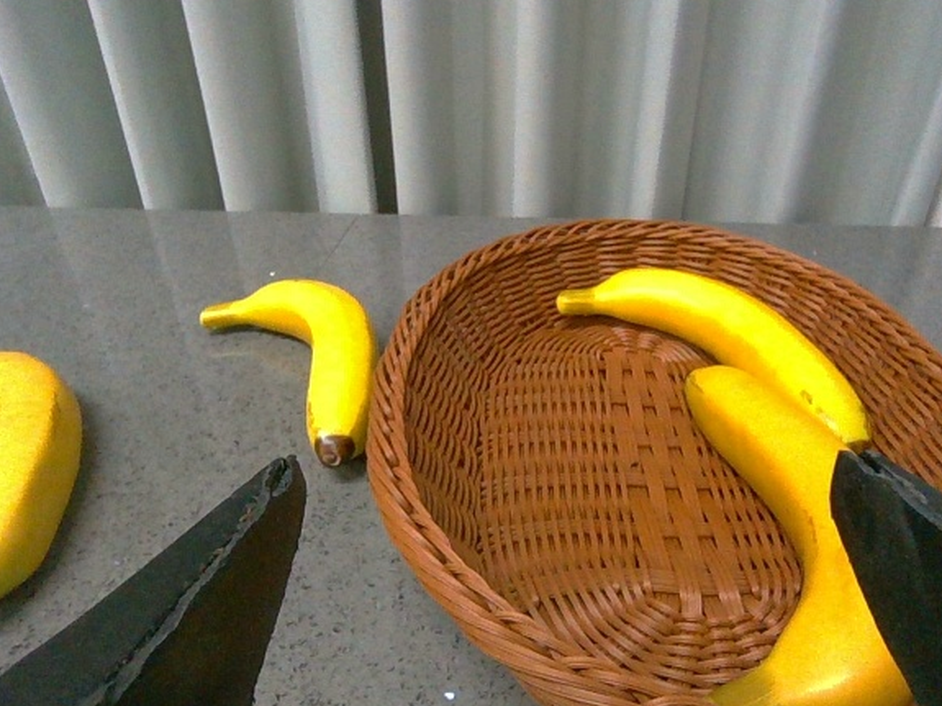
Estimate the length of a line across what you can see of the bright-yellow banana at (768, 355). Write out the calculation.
Physical size: about 15.8 cm
Opposite edges: (606, 280), (857, 396)
Apparent size = sqrt((857 - 606)^2 + (396 - 280)^2) = 277 px
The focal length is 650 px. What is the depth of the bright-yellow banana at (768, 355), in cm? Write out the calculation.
Depth = focal length * physical size / apparent size = 650 * 15.8 / 277 = 37.1 cm
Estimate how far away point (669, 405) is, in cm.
35.7
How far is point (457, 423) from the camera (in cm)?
32.4
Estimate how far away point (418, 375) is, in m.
0.304
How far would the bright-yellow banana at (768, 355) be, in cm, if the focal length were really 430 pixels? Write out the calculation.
Depth = focal length * physical size / apparent size = 430 * 15.8 / 277 = 24.5 cm
